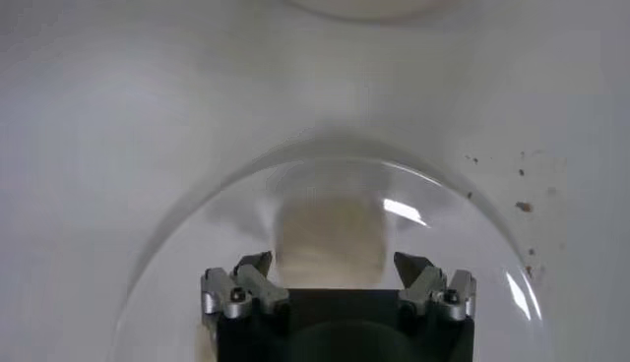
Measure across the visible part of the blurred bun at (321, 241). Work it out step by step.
Real span ≈ 8.5 cm
Edge pixels: (275, 241), (386, 241)
Span in the image = 386 − 275 = 111 px
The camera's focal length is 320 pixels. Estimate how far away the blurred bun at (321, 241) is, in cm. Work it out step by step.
Distance from the camera = focal length × real span / span in the image = 320 × 8.5 / 111 = 24.5 cm
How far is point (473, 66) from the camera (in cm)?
28.1
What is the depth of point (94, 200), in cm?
23.9
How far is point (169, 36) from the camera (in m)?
0.26
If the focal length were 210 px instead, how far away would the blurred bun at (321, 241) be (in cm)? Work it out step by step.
Distance from the camera = focal length × real span / span in the image = 210 × 8.5 / 111 = 16.1 cm
